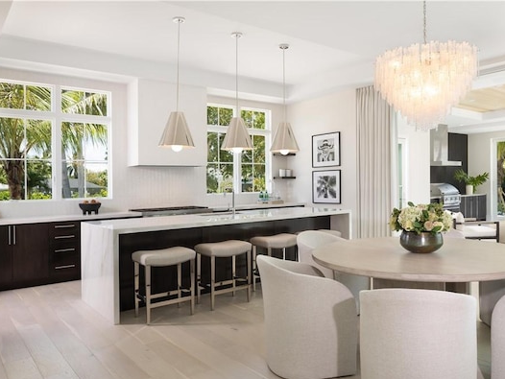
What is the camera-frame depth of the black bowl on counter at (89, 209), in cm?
568.0
